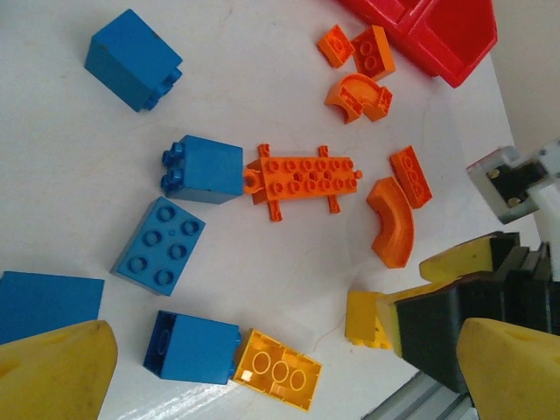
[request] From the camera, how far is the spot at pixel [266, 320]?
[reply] The distance from the camera to the spot at pixel [266, 320] is 9.6 inches.
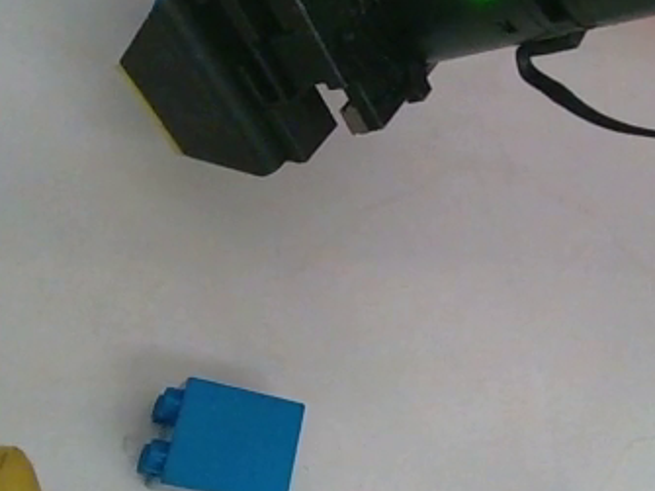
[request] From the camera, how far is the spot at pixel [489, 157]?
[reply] The distance from the camera to the spot at pixel [489, 157] is 13.7 inches.
